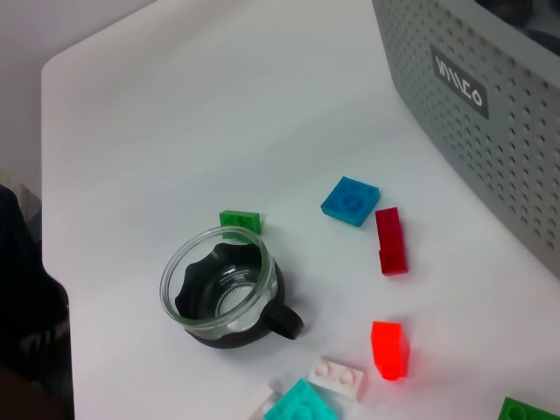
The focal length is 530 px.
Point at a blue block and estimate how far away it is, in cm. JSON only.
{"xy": [353, 199], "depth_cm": 38.7}
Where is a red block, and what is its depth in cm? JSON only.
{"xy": [389, 343], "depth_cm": 29.1}
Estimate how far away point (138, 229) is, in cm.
46.2
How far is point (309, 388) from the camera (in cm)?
31.0
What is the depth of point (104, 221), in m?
0.485
